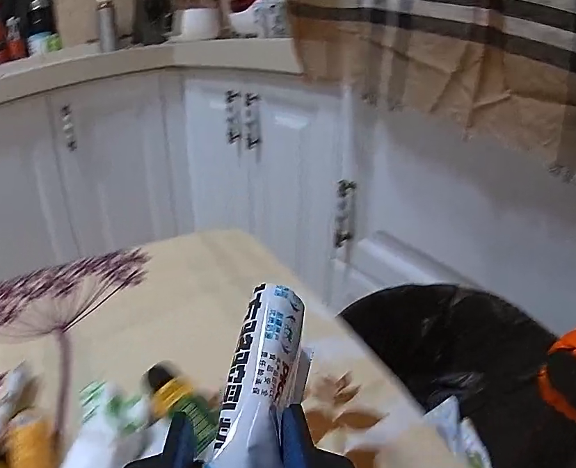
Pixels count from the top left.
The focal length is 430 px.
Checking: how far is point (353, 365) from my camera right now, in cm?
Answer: I'd say 24.3 cm.
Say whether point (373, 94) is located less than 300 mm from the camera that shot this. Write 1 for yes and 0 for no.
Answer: 0
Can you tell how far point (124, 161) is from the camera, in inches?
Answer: I'd estimate 41.8 in.
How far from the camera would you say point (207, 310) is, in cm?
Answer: Maybe 28.9 cm.
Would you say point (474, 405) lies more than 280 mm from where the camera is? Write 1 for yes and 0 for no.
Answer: 1
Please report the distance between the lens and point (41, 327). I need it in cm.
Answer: About 26.6 cm.
